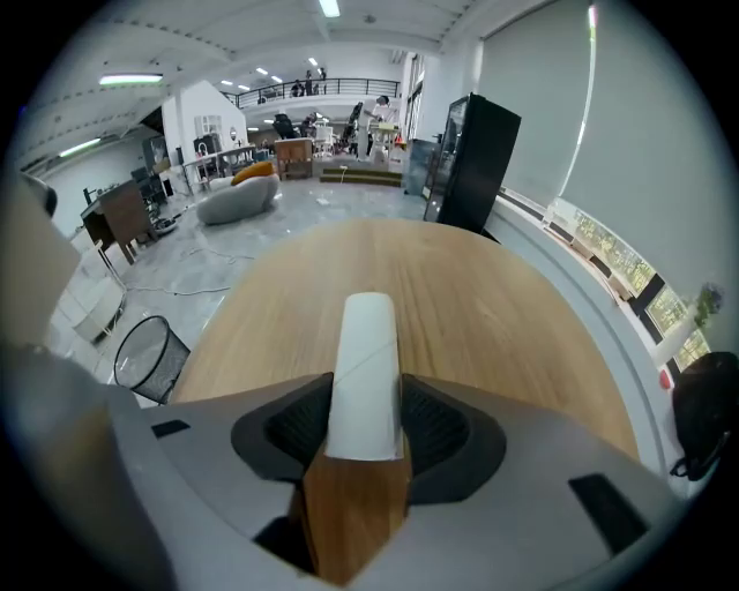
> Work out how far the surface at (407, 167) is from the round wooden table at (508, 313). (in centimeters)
277 centimetres.
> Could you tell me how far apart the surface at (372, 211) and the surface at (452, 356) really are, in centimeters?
171 centimetres.
